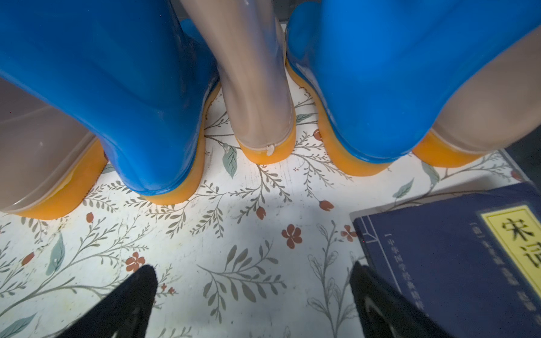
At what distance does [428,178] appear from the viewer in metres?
0.199

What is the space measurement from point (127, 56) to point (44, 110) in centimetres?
11.9

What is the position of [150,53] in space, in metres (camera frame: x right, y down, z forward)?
(-0.064, -0.058, 0.103)

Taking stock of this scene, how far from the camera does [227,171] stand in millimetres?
199

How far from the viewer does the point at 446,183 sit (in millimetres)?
197

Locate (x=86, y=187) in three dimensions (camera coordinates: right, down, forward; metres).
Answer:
(-0.177, 0.017, 0.184)

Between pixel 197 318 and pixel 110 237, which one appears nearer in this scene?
pixel 197 318

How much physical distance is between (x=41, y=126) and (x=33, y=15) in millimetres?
130

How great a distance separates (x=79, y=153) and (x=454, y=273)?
0.311 metres

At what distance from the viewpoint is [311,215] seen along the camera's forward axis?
0.180 m

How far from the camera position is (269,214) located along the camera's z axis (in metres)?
0.179

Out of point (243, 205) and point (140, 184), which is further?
point (243, 205)

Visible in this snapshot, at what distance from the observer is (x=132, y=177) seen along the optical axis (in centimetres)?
13.8

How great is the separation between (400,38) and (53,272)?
287mm

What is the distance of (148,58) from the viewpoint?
0.103 meters

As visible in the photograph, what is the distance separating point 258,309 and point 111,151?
0.464 feet

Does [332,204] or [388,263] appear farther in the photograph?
[332,204]

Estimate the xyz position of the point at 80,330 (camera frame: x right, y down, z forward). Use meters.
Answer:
(-0.058, 0.046, 0.060)

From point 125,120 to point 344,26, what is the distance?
0.480 feet

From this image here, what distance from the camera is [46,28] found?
0.065 m

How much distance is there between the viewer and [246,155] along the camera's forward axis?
0.200 metres
